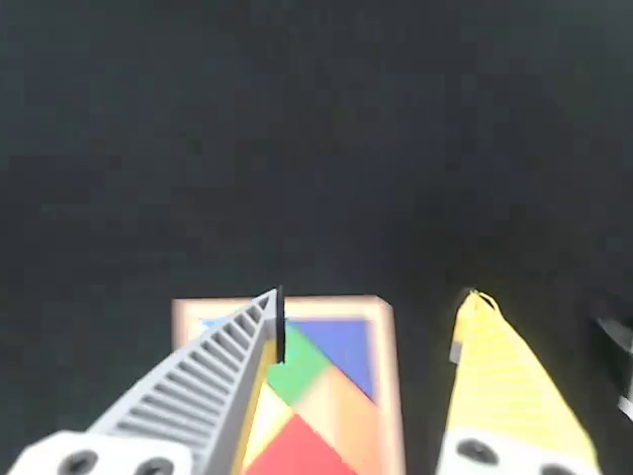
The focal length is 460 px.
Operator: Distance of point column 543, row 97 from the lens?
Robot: Depth: 32.5 centimetres.
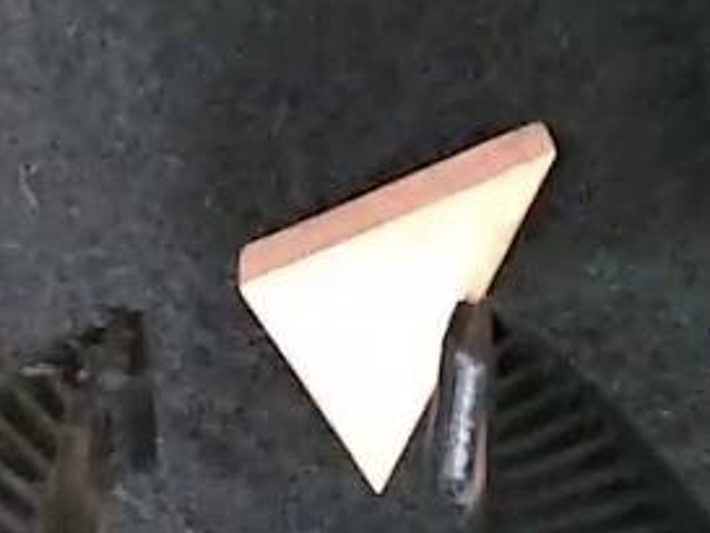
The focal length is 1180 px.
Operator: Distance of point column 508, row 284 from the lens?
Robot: Depth: 13.4 centimetres.
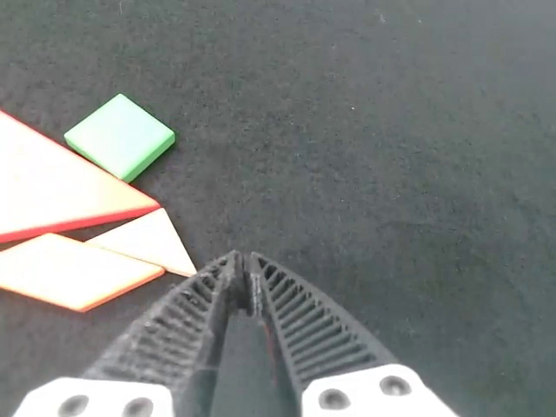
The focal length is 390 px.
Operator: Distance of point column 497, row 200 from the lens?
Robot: Depth: 19.9 centimetres.
